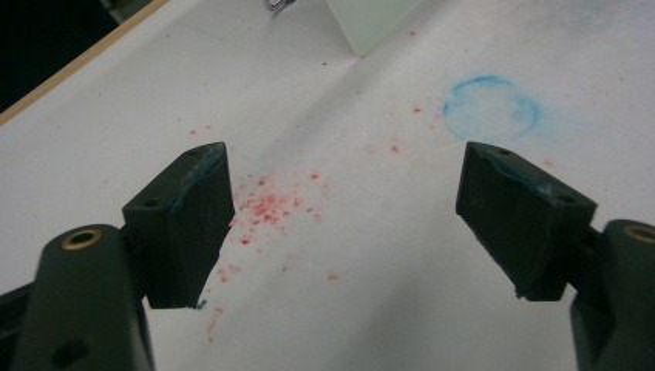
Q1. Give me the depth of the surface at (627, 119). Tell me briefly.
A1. The camera sees the surface at (627, 119) at a depth of 151 mm.

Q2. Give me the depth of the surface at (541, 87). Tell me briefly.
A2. The camera sees the surface at (541, 87) at a depth of 174 mm.

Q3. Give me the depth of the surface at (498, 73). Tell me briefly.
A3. The camera sees the surface at (498, 73) at a depth of 188 mm.

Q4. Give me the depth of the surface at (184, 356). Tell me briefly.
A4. The camera sees the surface at (184, 356) at a depth of 152 mm.

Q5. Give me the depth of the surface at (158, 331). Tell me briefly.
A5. The camera sees the surface at (158, 331) at a depth of 163 mm.

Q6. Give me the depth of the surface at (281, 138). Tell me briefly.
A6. The camera sees the surface at (281, 138) at a depth of 212 mm.

